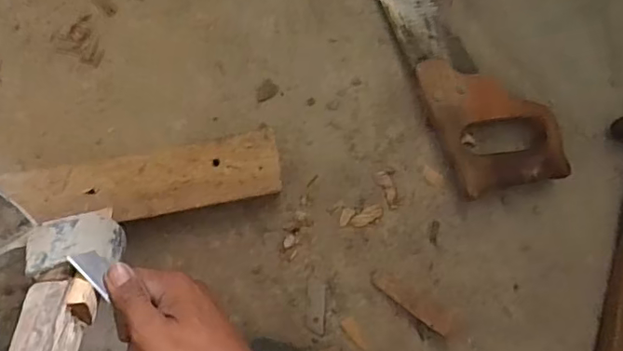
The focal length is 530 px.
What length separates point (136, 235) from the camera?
1.611 feet

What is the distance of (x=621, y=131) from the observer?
1.814 ft

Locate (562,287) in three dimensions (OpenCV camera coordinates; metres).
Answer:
(0.253, 0.113, 0.560)

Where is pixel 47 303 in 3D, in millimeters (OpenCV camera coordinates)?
(-175, 85, 346)

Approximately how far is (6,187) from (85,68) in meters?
0.132

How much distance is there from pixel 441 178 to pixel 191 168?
0.808 feet

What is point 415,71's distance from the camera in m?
0.526

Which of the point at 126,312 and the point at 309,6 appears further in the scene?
the point at 309,6

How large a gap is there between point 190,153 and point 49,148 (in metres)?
0.141

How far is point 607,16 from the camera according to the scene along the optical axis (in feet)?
1.907

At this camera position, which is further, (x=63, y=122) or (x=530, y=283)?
(x=530, y=283)

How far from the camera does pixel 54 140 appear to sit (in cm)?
49.2

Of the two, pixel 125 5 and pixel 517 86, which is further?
pixel 517 86

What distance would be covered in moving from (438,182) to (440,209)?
2.7cm

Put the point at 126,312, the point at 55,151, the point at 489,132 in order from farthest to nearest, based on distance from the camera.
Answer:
1. the point at 489,132
2. the point at 55,151
3. the point at 126,312

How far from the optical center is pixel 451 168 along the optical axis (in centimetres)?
53.4

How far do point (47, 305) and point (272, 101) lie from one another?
0.896 ft

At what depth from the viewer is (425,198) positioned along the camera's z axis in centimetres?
53.8

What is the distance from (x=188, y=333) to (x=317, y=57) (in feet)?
0.982

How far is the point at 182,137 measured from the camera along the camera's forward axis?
505 mm

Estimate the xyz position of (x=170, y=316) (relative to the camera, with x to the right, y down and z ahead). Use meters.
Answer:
(-0.092, 0.092, 0.347)

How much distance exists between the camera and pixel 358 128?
1.749 ft

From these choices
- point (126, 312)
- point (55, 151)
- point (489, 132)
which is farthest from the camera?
point (489, 132)
